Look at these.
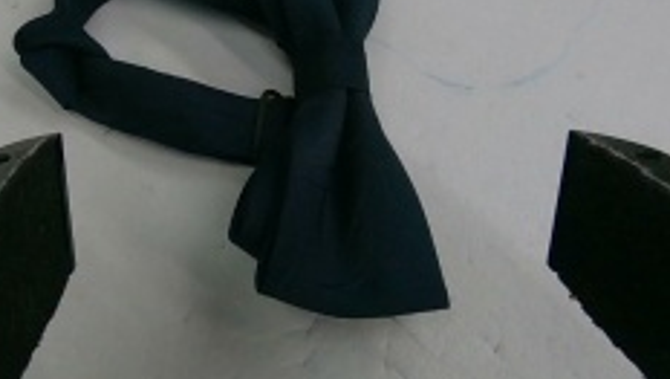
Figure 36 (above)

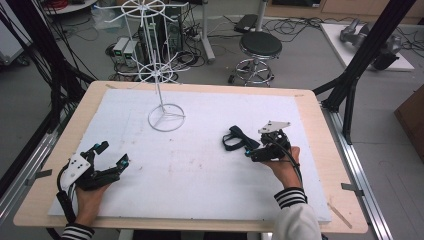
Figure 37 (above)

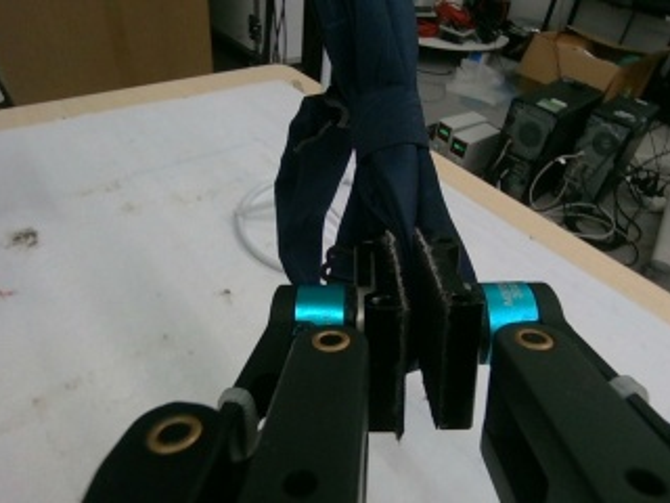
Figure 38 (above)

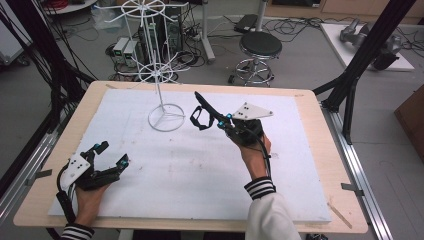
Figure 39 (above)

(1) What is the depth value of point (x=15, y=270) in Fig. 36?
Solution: around 7.7 cm
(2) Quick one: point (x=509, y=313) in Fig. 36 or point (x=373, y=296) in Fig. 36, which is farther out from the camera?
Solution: point (x=509, y=313) in Fig. 36
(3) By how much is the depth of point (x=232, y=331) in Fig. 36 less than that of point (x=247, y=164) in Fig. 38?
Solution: 29.8 cm
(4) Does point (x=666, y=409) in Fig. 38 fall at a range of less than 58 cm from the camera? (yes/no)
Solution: yes
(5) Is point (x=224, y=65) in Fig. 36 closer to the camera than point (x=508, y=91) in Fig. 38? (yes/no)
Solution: yes
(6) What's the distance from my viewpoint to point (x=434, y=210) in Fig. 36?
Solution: around 17.1 cm
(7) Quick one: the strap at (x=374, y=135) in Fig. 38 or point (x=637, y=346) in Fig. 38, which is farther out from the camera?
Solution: point (x=637, y=346) in Fig. 38
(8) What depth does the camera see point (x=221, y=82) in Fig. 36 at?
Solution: around 17.1 cm
